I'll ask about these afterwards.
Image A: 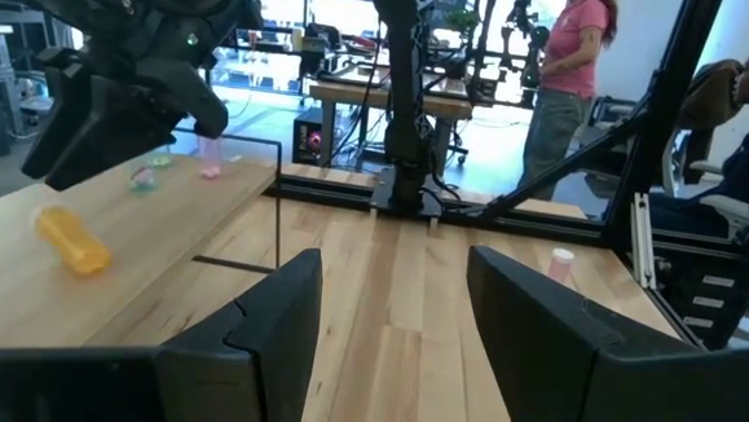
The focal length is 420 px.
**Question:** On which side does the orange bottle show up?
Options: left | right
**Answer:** left

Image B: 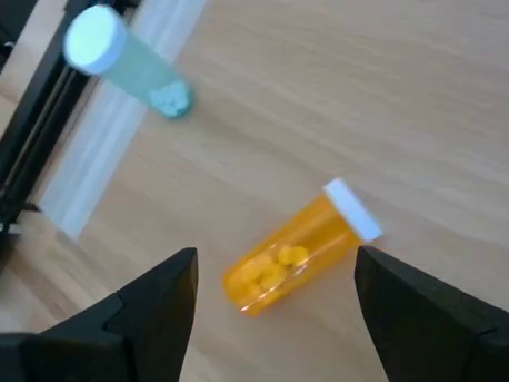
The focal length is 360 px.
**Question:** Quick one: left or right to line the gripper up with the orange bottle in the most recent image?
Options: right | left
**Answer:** right

